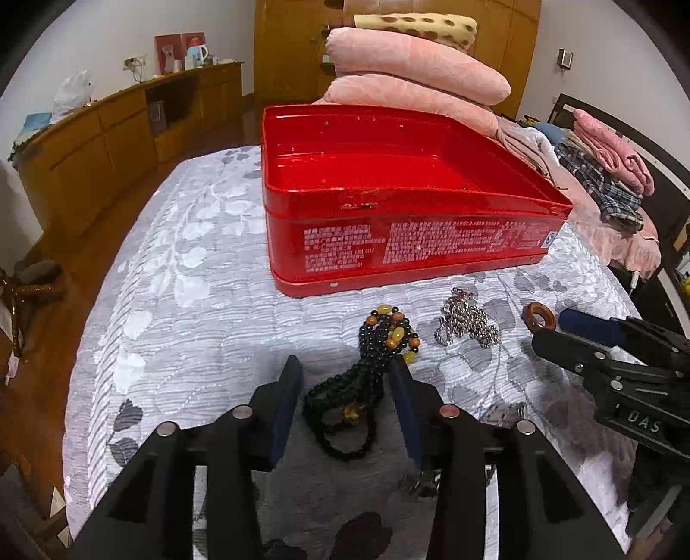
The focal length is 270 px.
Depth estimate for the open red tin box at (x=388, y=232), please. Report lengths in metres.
That's 0.131 metres.
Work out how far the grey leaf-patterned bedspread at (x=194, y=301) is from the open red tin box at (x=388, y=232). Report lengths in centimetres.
~11.9 centimetres
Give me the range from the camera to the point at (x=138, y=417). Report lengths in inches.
Estimated at 3.6 inches.
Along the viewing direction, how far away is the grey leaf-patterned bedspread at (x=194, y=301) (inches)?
Maybe 5.6 inches.
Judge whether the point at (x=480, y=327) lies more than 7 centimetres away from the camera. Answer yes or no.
yes
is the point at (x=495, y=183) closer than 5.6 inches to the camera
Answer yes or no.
no
